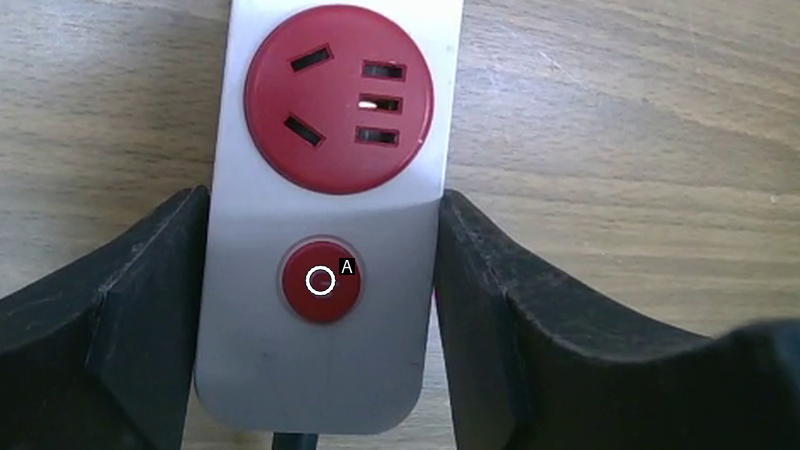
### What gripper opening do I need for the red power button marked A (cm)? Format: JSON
{"value_cm": 1.5}

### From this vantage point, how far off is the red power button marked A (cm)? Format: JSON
{"value_cm": 12.8}

